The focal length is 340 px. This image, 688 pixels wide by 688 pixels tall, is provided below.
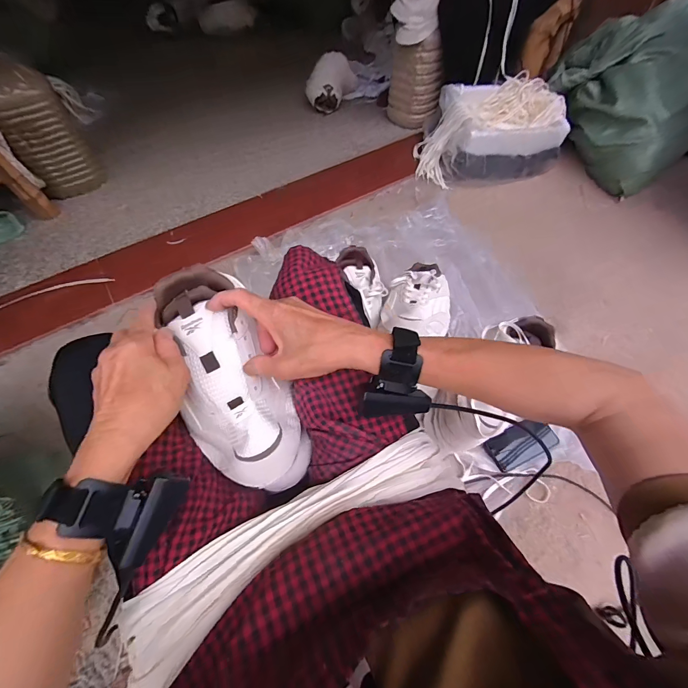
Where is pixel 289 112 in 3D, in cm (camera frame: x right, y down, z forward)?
(-23.1, -97.7, 144.8)

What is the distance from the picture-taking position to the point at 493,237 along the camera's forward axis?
1.055 metres

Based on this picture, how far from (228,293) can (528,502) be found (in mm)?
725

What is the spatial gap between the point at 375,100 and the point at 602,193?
36.27 inches

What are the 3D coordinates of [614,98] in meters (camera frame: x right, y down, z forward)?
(0.793, -0.720, 1.005)

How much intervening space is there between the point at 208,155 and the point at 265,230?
450mm

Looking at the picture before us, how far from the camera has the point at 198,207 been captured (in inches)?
42.85

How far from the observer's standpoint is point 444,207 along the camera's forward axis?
1051mm

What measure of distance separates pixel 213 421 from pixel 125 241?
89.8 centimetres

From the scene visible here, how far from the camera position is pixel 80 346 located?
38.7cm

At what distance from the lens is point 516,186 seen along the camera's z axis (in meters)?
1.078

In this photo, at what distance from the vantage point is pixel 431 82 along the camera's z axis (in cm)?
116.9

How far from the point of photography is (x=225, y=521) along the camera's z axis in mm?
355

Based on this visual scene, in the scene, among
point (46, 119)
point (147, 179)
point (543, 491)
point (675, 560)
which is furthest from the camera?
point (147, 179)

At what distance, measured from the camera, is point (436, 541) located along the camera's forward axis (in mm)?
269

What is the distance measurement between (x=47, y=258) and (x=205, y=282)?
3.050ft

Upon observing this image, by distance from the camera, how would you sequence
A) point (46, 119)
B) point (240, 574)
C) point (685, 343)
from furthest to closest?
point (46, 119) → point (685, 343) → point (240, 574)

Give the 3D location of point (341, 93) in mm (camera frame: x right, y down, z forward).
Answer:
(-12, -995, 1362)

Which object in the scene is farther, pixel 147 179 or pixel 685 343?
pixel 147 179

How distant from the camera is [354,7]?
5.727 ft

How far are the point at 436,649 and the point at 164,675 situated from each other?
0.795 feet

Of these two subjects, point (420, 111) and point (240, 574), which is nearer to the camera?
point (240, 574)

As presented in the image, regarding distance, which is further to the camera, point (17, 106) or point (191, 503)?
point (17, 106)
